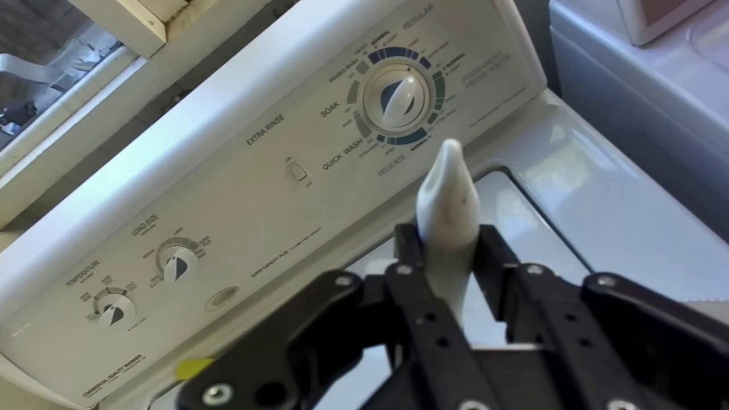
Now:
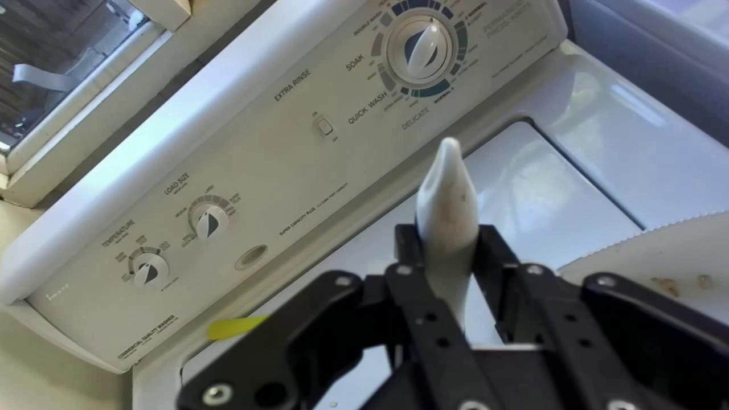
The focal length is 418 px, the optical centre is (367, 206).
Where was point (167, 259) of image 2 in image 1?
[133, 300]
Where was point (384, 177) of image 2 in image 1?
[359, 220]
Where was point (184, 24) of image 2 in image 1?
[158, 52]
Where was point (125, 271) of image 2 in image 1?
[89, 311]
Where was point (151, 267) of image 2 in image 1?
[117, 309]
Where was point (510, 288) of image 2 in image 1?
on the gripper
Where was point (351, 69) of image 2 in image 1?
[326, 116]
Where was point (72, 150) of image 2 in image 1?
[41, 174]
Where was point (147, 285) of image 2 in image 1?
[112, 326]
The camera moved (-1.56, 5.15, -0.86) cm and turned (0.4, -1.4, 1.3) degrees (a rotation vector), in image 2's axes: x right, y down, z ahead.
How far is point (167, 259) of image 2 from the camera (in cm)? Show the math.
In image 1: (133, 300)
Lens distortion: small
Without the rotation = (133, 300) rotated by (-0.4, 1.4, -1.3) degrees = (148, 307)
Parallax in y = 307 − 259 = 48 px
Pixels from centre = 307 − 206 = 101 px
Depth = (focal length × move down − pixels from centre × move ahead) ÷ parallax = (418 × 5.15 − 101 × (-0.86)) ÷ 48 = (2152.7 − (-86.86)) ÷ 48 = 2239.56 ÷ 48 = 46.7 cm
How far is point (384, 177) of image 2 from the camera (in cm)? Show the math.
In image 1: (359, 220)
Lens distortion: small
Without the rotation = (359, 220) rotated by (-0.4, 1.4, -1.3) degrees = (370, 223)
Parallax in y = 223 − 177 = 46 px
Pixels from centre = 223 − 206 = 17 px
Depth = (focal length × move down − pixels from centre × move ahead) ÷ parallax = (418 × 5.15 − 17 × (-0.86)) ÷ 46 = (2152.7 − (-14.62)) ÷ 46 = 2167.32 ÷ 46 = 47.1 cm
